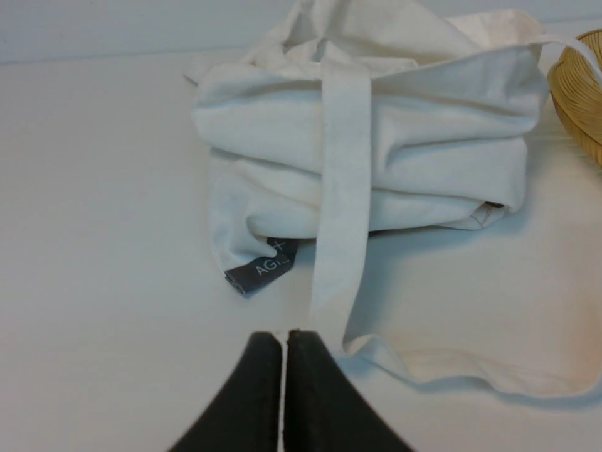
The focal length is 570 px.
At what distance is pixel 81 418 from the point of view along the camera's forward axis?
0.263m

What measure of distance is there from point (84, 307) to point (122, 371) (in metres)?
0.053

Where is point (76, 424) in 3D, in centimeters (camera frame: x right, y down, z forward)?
(-10.5, 9.3, 26.0)

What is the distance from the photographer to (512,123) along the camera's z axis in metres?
0.316

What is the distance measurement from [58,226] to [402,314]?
0.227m

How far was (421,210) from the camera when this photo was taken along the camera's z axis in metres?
0.319

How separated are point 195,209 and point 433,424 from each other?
201 millimetres

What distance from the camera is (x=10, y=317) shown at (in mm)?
310

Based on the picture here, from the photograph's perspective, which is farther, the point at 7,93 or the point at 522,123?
the point at 7,93

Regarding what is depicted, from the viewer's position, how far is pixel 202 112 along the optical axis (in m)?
0.305

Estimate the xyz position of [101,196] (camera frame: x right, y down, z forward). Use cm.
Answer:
(-13.8, -2.1, 38.8)

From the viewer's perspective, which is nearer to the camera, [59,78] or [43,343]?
[43,343]

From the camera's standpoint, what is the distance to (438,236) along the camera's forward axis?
1.123 ft

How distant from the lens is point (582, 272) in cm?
31.8

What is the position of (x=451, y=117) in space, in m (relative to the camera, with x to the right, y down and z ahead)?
(0.079, -0.057, 0.304)

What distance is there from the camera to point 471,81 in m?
0.295

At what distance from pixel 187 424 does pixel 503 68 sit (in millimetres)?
235

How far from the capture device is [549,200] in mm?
363

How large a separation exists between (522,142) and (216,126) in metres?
0.170

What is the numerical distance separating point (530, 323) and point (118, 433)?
208 millimetres
